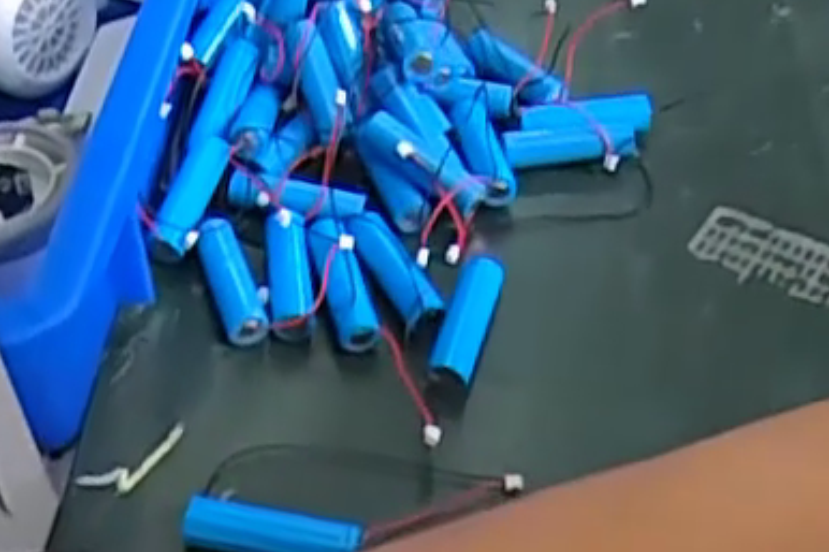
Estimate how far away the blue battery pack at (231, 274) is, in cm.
39.8
